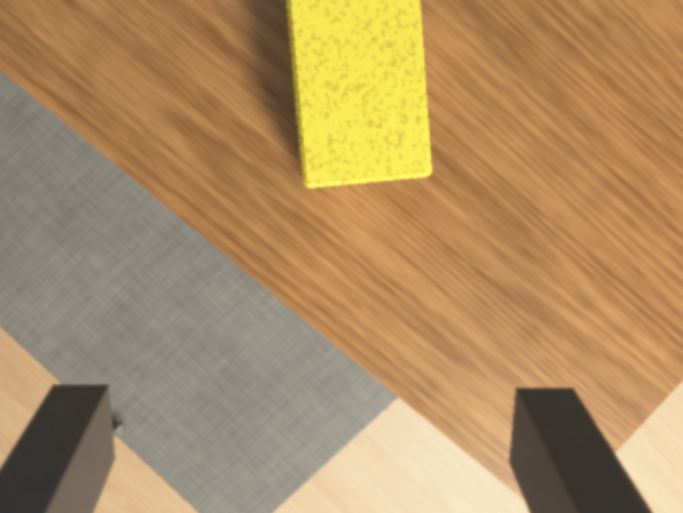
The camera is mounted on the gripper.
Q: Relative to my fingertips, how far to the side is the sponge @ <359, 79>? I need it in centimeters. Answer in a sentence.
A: Measured sideways from the fingers, the position of the sponge @ <359, 79> is 2.8 centimeters to the right.
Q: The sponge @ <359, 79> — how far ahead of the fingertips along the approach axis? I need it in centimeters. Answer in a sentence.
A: The sponge @ <359, 79> lies ahead of the gripper tips, along the gripper axis, by 28.1 centimeters.
